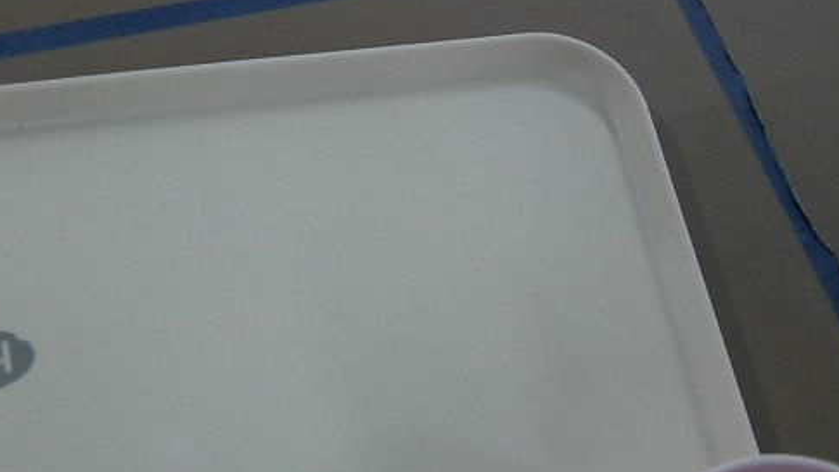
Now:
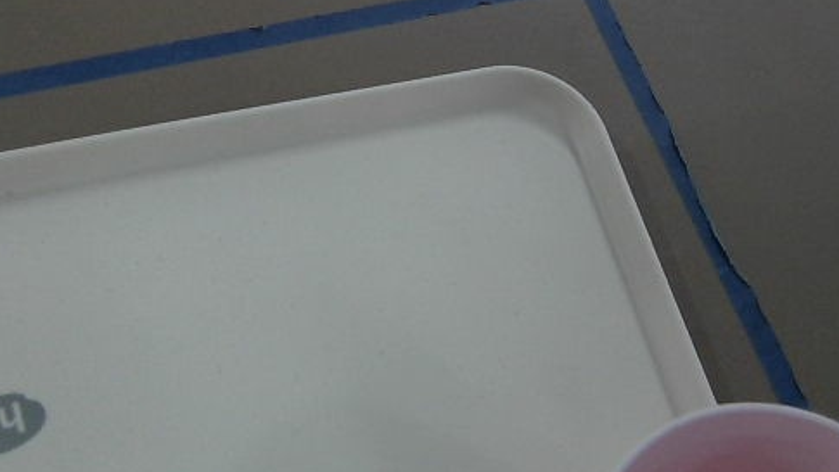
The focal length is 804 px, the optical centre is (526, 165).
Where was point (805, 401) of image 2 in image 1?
out of view
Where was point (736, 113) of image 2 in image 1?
[814, 74]
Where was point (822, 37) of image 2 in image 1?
out of view
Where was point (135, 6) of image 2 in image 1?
out of view
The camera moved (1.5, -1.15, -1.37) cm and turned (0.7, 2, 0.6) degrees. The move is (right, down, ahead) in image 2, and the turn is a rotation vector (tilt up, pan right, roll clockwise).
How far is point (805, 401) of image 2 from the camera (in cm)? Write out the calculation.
Match in image 1: out of view, so can't triangulate
Depth ≈ 28.2 cm
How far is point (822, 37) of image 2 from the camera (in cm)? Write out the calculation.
Match in image 1: out of view, so can't triangulate
Depth ≈ 36.3 cm
